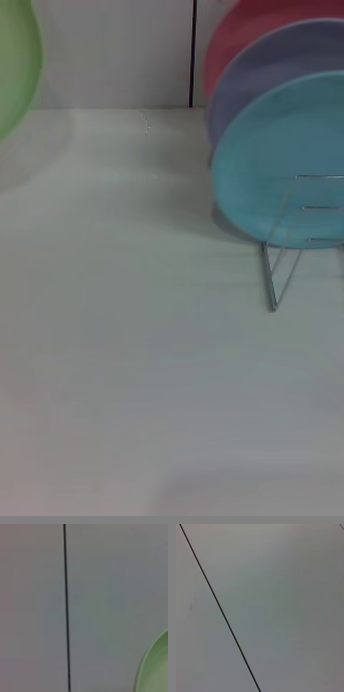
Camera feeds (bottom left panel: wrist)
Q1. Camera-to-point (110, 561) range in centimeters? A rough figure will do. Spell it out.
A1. thirty-five centimetres

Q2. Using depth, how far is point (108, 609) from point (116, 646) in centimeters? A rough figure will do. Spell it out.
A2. six centimetres

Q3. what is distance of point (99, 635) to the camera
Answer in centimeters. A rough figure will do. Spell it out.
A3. thirty-five centimetres

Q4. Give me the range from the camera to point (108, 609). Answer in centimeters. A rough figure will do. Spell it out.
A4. thirty-five centimetres

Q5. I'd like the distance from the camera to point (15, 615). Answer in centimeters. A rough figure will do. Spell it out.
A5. thirty-six centimetres

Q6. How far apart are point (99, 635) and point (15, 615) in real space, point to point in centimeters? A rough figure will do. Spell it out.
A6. fifteen centimetres

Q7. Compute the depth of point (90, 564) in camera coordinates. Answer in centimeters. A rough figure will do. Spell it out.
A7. thirty-five centimetres

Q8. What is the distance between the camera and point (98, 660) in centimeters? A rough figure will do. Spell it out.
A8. thirty-five centimetres

